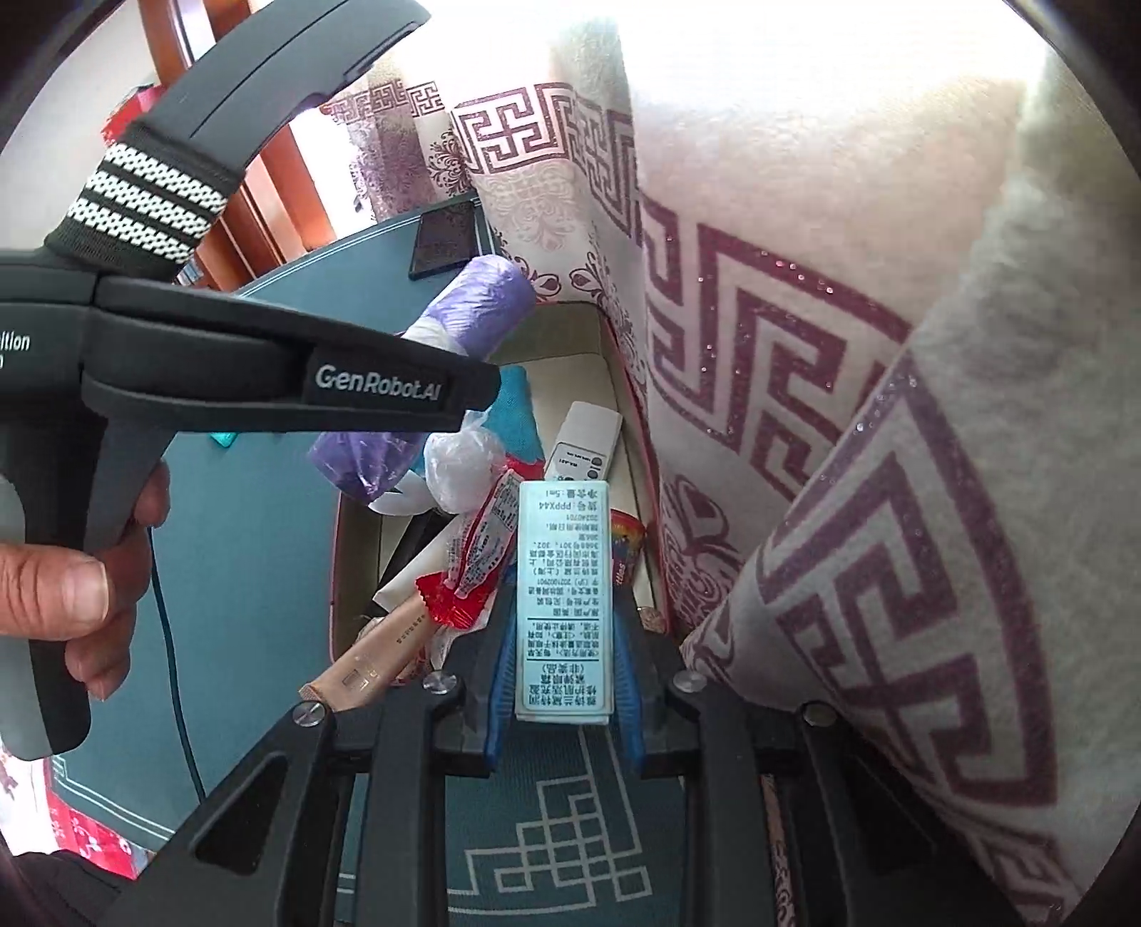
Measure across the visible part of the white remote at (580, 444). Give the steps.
Actual span ≈ 4.2 cm
Edge pixels: (555, 438), (614, 453)
Span in the image = √((614 − 555)² + (453 − 438)²) = 61 px
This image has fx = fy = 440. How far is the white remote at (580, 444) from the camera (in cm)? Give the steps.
Depth = focal length × actual span / span in the image = 440 × 4.2 / 61 = 30.3 cm
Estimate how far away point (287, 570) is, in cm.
29.9
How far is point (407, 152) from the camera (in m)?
0.51
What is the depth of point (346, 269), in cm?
49.2
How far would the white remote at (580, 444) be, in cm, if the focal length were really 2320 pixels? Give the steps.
Depth = focal length × actual span / span in the image = 2320 × 4.2 / 61 = 159.7 cm
